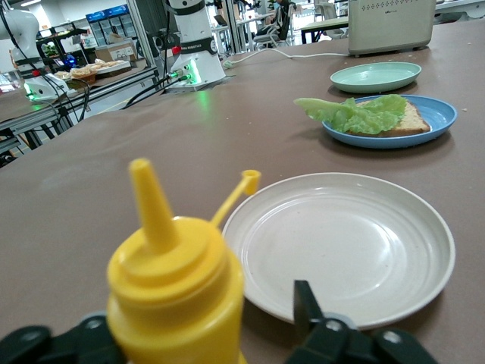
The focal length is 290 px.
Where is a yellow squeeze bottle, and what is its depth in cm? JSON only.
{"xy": [176, 301], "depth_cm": 9.6}
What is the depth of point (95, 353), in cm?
9.0
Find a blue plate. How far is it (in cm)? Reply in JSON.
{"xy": [436, 111], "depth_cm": 47.2}
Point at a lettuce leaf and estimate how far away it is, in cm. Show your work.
Location: (373, 117)
Edge pixels: (309, 117), (403, 113)
Size in pixels = √((403 − 309)² + (117 − 113)²) = 94 px
Actual size ≈ 14.2 cm
Distance = focal length × actual size ÷ size in pixels = 290 × 14.2 ÷ 94 = 43.8 cm
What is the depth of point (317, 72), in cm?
91.2
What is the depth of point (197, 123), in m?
0.682
